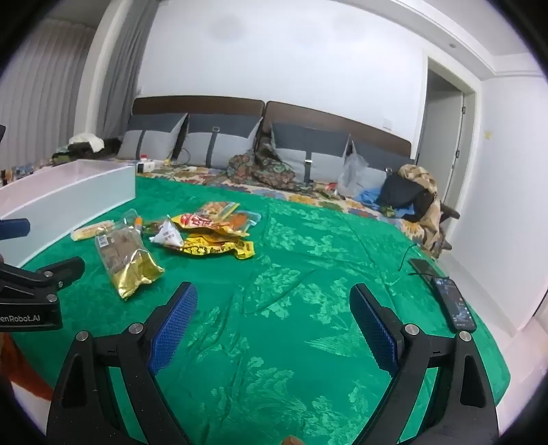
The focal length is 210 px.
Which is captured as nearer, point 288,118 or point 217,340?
point 217,340

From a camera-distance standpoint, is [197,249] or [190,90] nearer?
[197,249]

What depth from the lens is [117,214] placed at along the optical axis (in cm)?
42.2

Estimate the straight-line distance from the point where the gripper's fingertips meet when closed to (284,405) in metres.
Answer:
0.132

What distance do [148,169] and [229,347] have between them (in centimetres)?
125.3

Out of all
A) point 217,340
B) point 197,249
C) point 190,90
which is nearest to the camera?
point 217,340

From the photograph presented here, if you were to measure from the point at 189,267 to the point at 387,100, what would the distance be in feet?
6.471

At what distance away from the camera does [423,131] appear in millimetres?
1643

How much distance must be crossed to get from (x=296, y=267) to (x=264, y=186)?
863 mm

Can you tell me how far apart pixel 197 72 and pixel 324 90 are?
1127mm

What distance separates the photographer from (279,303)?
0.919 feet

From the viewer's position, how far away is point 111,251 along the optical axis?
22.9cm

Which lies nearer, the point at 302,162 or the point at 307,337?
the point at 307,337

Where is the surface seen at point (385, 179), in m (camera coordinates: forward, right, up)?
(1.374, 0.846, 0.355)

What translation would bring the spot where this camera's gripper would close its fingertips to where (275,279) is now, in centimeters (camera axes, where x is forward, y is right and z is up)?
(19.9, 0.6, -4.7)

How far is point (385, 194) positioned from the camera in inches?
50.68

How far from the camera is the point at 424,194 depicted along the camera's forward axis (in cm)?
115.7

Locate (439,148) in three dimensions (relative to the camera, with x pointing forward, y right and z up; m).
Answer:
(1.750, 1.960, 0.917)

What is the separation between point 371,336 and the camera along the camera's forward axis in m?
0.078

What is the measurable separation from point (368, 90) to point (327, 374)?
6.404 ft

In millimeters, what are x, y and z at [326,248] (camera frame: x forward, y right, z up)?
(462, 124, -47)

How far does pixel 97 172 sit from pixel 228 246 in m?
0.550

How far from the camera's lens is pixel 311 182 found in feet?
4.349

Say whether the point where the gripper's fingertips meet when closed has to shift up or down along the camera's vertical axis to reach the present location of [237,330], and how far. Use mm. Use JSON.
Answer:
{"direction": "down", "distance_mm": 84}

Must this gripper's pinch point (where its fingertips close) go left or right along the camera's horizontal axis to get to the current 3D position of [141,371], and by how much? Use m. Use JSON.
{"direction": "left", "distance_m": 0.041}

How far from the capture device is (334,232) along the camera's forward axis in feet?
1.808

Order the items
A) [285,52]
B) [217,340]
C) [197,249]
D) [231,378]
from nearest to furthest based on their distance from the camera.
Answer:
[231,378]
[217,340]
[197,249]
[285,52]
